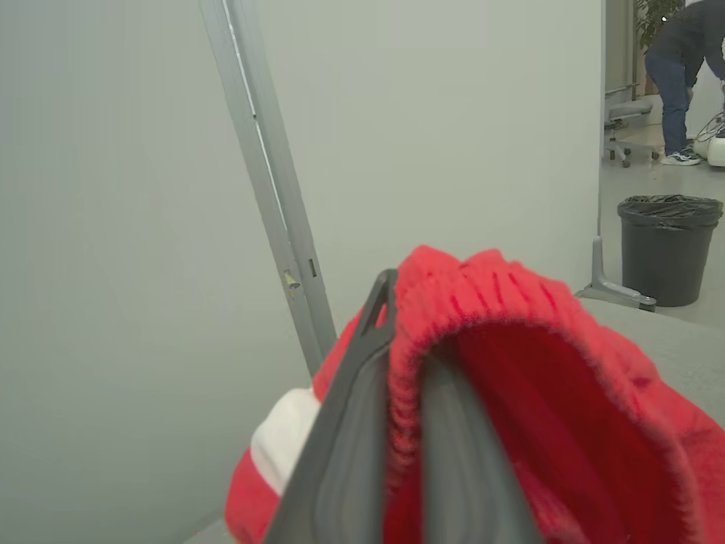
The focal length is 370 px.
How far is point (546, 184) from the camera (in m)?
1.009
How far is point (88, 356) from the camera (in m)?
0.485
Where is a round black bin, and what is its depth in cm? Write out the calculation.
Pixel: (669, 250)
Endpoints: (669, 195), (669, 307)
Size in the image = 307 − 195 = 112 px
Real size ≈ 36.4 cm
Depth = focal length × real size / size in the image = 370 × 36.4 / 112 = 120.2 cm
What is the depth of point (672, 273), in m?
1.147
